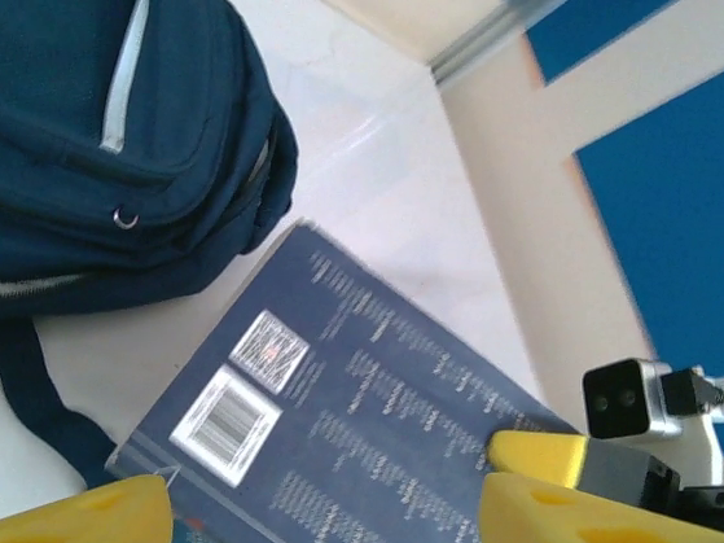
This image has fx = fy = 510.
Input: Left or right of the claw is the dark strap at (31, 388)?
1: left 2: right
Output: 1
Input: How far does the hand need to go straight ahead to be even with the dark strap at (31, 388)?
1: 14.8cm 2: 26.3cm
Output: 1
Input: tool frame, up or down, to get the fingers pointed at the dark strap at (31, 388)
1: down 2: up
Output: 1
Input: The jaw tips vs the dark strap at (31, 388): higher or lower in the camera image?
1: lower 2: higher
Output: 1
